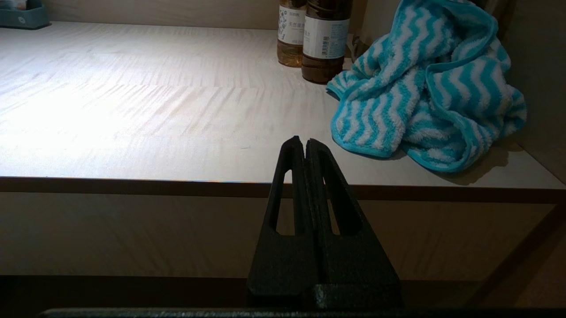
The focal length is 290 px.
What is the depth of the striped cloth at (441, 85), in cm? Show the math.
Physical size: about 17.7 cm
Endpoints: (379, 156), (497, 24)
Apparent size = sqrt((497 - 379)^2 + (156 - 24)^2) = 177 px
Depth = focal length * physical size / apparent size = 290 * 17.7 / 177 = 29.0 cm
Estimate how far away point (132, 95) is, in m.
0.397
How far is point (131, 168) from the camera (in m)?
0.275
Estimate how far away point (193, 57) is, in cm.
52.5
